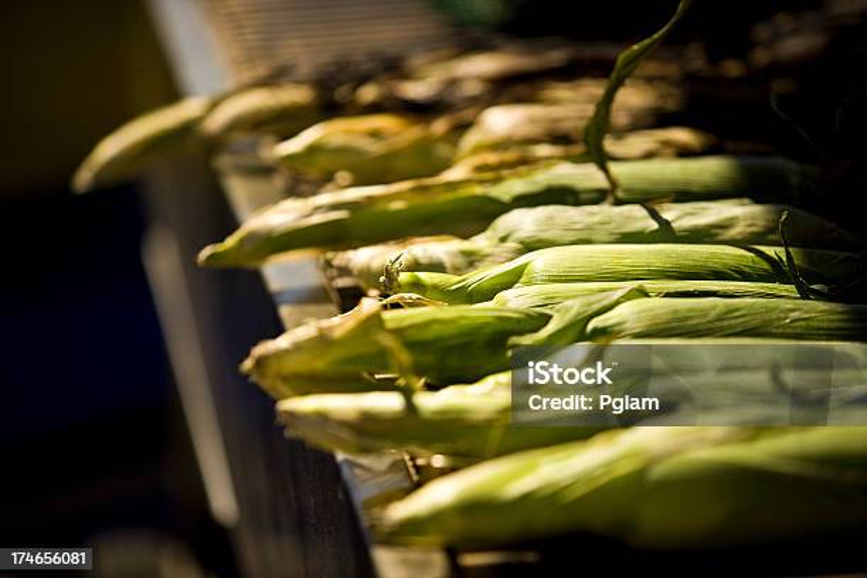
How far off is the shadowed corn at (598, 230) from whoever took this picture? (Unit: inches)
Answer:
25.1 in
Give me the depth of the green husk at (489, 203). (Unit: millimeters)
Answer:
680 mm
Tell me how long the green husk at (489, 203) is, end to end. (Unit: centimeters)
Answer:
26.8 cm
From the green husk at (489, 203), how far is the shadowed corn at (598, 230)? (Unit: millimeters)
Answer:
62 mm
